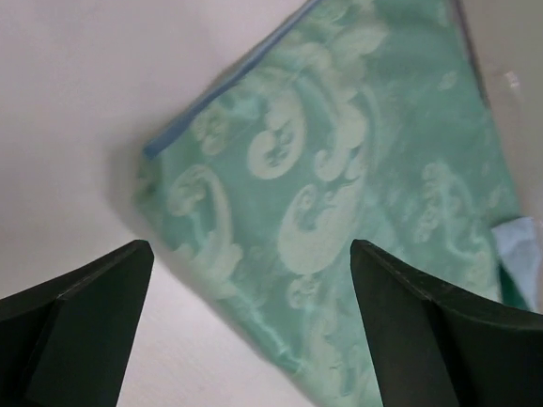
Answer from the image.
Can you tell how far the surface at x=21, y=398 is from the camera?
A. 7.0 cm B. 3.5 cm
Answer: A
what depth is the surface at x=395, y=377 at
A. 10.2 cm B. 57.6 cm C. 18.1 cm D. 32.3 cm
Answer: A
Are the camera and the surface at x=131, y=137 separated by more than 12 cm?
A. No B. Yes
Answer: B
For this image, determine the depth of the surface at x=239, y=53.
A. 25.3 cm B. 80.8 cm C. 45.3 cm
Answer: A
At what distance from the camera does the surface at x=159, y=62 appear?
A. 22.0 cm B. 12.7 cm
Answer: A
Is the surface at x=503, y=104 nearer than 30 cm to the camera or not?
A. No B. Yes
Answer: A
